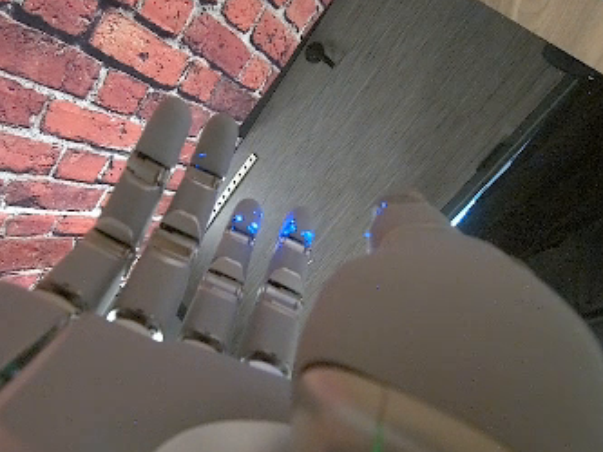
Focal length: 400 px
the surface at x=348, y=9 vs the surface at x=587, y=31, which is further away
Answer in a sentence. The farther one is the surface at x=348, y=9.
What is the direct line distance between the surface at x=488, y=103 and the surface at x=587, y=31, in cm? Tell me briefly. Straight line: 135.4 cm.
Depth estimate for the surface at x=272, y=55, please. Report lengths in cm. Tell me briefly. 85.7 cm or so.
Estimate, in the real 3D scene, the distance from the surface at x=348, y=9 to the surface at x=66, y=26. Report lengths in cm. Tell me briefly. Around 167.1 cm.
